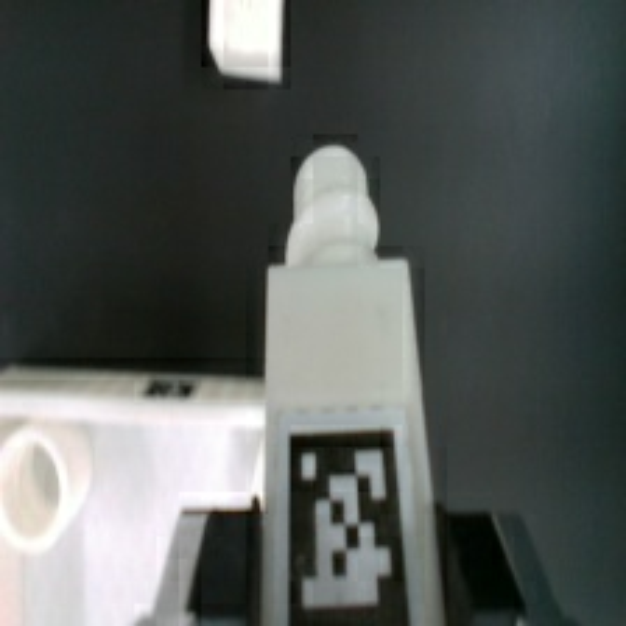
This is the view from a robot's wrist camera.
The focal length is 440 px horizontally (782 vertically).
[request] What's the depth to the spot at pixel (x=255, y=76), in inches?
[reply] 8.4
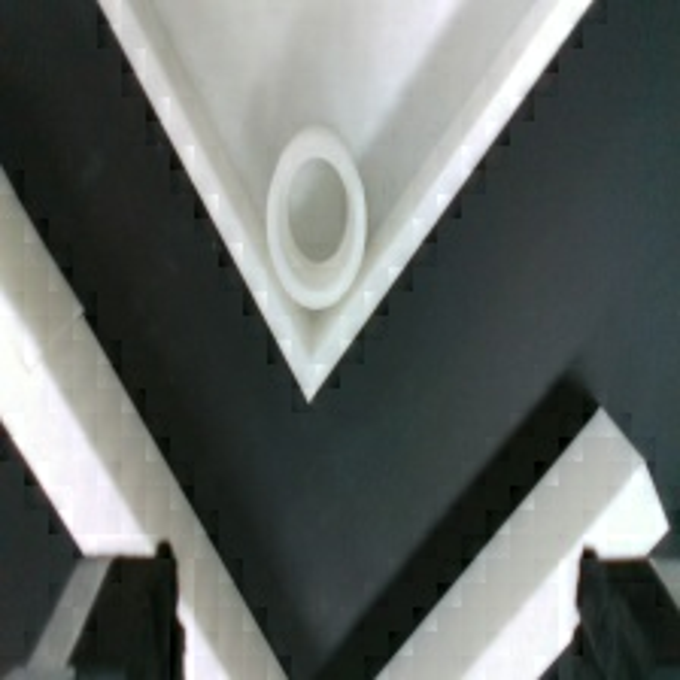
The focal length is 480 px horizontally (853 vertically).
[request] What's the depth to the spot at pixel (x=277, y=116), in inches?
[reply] 7.1
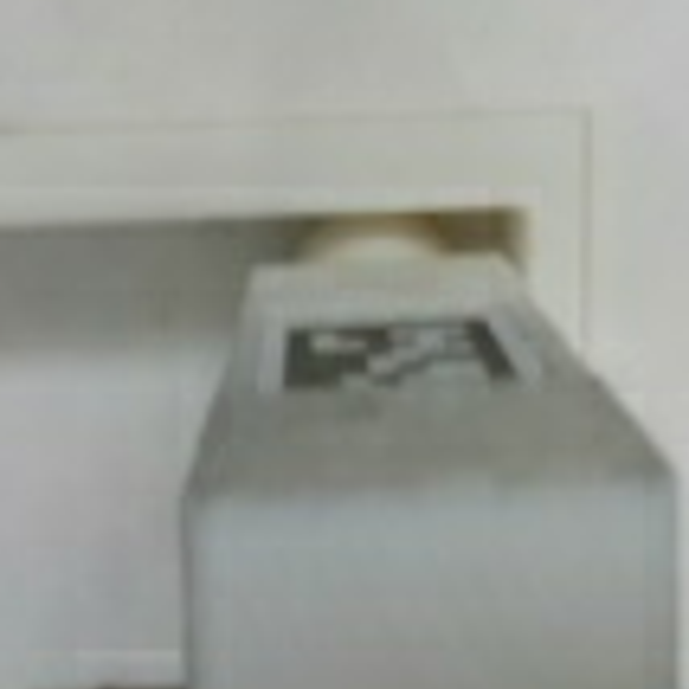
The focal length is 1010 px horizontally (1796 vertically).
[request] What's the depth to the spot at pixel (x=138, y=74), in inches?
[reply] 4.8
